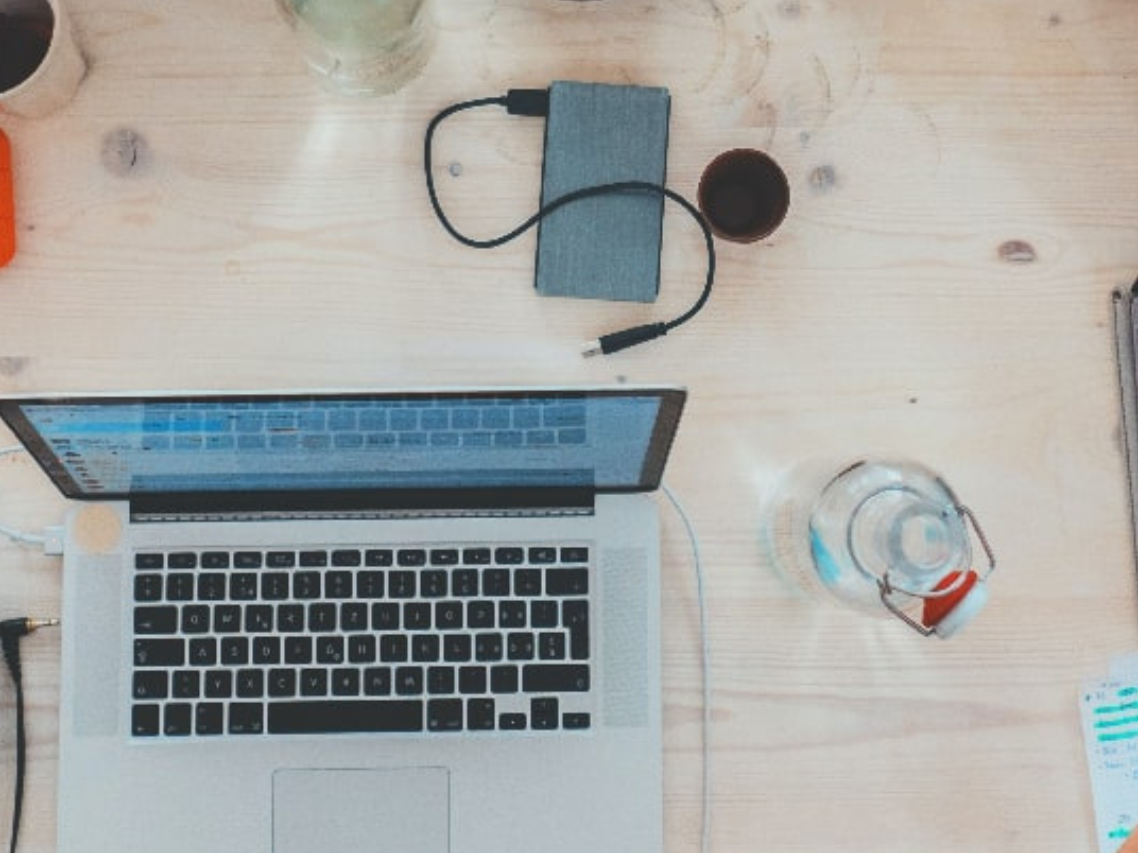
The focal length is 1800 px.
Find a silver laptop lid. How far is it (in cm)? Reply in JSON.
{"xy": [351, 446], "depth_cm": 99.1}
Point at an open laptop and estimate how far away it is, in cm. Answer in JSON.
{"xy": [359, 660], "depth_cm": 106.0}
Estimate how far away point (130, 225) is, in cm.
112.0
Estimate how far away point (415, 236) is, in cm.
112.1
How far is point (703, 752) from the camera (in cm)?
107.6
